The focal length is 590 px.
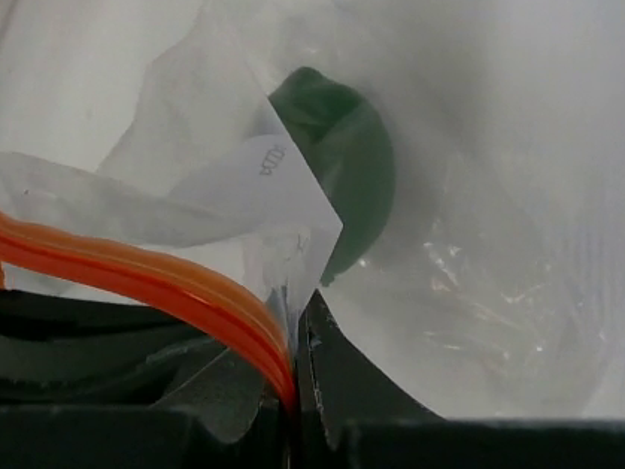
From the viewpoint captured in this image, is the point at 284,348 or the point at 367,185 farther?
the point at 367,185

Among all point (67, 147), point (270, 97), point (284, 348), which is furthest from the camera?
point (67, 147)

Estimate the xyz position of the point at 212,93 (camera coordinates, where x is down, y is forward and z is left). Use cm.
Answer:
(-7.8, 31.9, 5.5)

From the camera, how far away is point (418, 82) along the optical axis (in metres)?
0.27

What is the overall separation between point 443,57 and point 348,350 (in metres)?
0.20

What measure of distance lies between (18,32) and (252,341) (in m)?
0.38

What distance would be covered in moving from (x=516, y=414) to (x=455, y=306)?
53mm

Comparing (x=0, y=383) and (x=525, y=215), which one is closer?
(x=0, y=383)

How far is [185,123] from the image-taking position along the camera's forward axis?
0.33 m

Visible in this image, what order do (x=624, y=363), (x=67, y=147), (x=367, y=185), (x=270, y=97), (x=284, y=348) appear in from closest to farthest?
(x=284, y=348)
(x=624, y=363)
(x=367, y=185)
(x=270, y=97)
(x=67, y=147)

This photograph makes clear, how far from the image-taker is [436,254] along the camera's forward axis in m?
0.27

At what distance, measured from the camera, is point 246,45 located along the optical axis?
0.31 meters

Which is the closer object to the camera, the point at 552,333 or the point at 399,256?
the point at 552,333

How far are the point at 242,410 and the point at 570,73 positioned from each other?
0.723 feet

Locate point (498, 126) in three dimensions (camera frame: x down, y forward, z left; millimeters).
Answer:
(-47, 255, -82)

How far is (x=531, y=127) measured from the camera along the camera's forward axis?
24.9 centimetres

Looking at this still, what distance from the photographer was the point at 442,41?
26.4cm

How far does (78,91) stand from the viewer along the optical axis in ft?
1.21

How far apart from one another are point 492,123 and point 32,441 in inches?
9.84

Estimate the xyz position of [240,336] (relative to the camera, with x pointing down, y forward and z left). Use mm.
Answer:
(18, 105, 13)

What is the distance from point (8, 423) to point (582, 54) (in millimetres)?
256

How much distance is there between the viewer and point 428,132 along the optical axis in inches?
10.58

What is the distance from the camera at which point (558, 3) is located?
0.790ft
